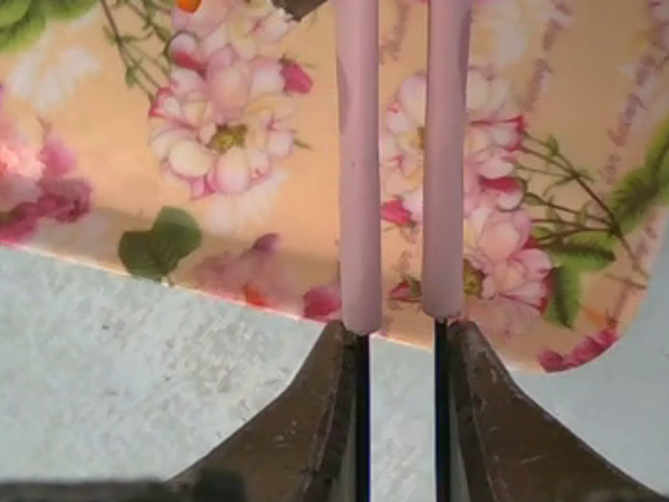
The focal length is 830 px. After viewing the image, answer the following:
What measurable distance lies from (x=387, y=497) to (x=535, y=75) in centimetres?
12.3

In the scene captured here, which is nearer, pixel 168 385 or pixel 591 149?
pixel 591 149

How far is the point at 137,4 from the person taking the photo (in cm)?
20.2

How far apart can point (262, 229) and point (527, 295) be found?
0.227ft

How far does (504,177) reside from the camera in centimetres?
19.8

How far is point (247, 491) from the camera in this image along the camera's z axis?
0.078m

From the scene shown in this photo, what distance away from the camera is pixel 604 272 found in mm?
196

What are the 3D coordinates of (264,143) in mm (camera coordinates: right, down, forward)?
(-17, -27, 207)

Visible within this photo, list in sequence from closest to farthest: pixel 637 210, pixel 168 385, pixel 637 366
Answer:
1. pixel 637 210
2. pixel 637 366
3. pixel 168 385

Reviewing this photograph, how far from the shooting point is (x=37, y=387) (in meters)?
0.244

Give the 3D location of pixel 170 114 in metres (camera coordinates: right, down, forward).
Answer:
(-0.040, -0.034, 0.209)

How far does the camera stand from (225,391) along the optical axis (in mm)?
233

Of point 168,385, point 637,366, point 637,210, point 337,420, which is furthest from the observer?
point 168,385

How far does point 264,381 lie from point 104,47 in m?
0.096

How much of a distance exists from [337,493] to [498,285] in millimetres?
136

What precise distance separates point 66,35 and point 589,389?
0.160 m

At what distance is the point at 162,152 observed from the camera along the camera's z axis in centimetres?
21.3

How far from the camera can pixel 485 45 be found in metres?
0.189

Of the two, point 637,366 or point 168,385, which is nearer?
point 637,366

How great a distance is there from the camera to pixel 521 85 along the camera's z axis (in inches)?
7.49

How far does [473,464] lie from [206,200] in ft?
0.470

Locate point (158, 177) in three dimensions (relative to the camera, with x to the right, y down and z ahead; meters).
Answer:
(-0.044, -0.019, 0.215)

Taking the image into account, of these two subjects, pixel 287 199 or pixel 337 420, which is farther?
pixel 287 199
